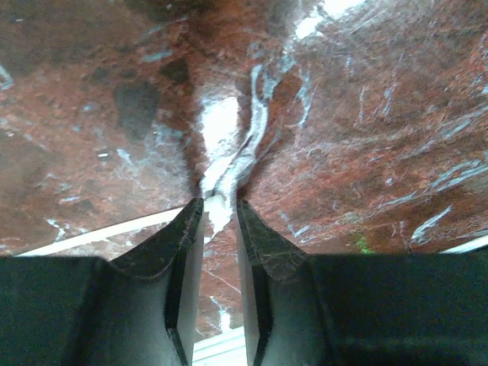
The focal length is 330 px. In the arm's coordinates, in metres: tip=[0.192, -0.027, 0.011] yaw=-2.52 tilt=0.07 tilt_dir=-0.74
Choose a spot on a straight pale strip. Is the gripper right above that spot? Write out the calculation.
Straight pale strip: at (61, 244)
Spot straight below the gripper: (209, 199)
Gap right in the image ≈ -0.085 m
Gap up in the image ≈ -0.043 m
Image right, in the arm's axes = (cos(yaw), sin(yaw)) = (cos(-2.52), sin(-2.52)) = (-0.813, -0.582)
Image up, in the arm's axes = (-sin(yaw), cos(yaw)) = (0.582, -0.813)
Move = gap right × image right + gap up × image up = -0.085 × (-0.813, -0.582) + (-0.043) × (0.582, -0.813) = (0.044, 0.084) m
Goal = tip + move = (0.192, -0.027) + (0.044, 0.084) = (0.236, 0.057) m
Distance to move = √(0.044² + 0.084²) = 0.095 m
Lined up (within 0.02 m)? 0.095 ≥ 0.02, so no
